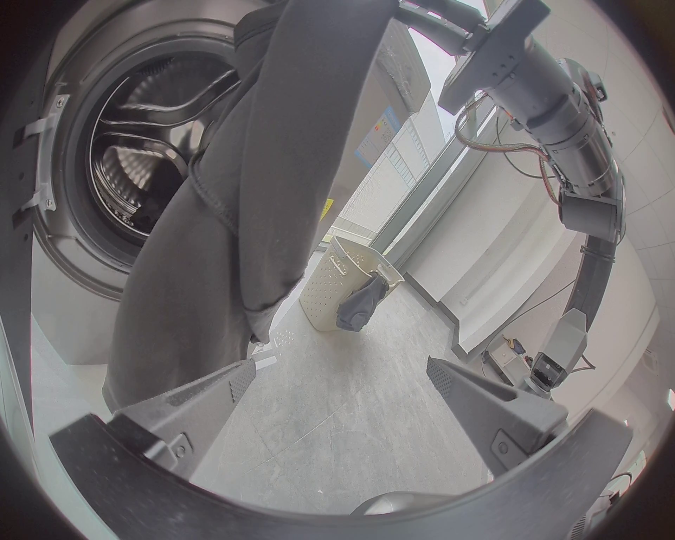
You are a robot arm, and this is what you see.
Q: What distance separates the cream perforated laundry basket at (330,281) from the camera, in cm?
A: 69.9 cm
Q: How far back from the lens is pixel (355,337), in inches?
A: 34.5 in
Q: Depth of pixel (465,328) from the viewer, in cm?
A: 169.5 cm
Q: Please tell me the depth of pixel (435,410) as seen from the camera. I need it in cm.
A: 72.3 cm
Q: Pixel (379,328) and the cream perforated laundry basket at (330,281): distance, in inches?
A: 22.2 in
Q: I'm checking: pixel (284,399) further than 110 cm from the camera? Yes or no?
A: No
